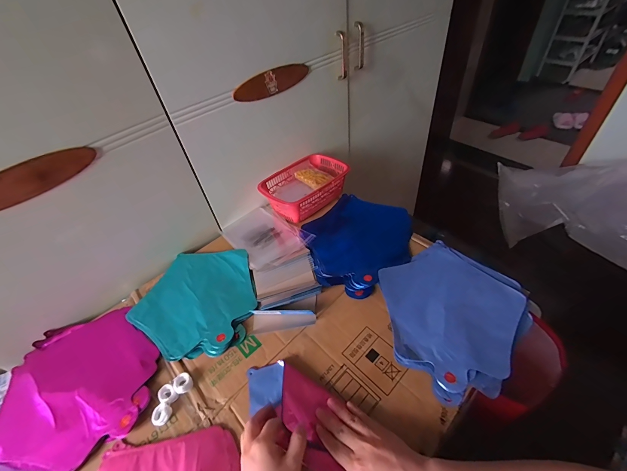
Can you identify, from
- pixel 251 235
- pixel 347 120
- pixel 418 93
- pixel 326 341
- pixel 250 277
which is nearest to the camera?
pixel 326 341

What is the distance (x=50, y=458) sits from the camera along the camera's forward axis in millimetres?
414

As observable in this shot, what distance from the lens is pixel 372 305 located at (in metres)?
0.536

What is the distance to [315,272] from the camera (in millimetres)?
597

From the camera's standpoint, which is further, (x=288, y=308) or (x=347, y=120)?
(x=347, y=120)

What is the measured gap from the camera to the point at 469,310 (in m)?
0.515

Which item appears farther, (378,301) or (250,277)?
(250,277)

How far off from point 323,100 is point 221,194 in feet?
1.194

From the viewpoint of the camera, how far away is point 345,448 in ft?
1.221

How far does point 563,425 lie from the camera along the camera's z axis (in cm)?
111.5

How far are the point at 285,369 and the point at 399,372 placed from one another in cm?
17.8

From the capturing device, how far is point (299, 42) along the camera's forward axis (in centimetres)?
64.7

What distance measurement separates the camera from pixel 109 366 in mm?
503

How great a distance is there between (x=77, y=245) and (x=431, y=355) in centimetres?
66.6

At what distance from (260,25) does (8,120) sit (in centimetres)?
51.2

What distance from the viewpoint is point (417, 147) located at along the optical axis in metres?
1.367

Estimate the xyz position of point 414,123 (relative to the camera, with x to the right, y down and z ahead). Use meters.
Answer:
(0.451, -0.503, 1.308)

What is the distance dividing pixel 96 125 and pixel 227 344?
0.550 metres

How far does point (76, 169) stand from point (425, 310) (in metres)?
0.632

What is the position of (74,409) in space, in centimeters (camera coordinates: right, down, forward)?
(-37.1, 27.1, 45.4)

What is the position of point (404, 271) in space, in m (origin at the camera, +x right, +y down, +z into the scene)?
(0.179, 0.070, 0.572)

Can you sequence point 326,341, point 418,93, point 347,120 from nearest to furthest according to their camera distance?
1. point 326,341
2. point 347,120
3. point 418,93

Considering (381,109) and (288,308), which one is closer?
(288,308)
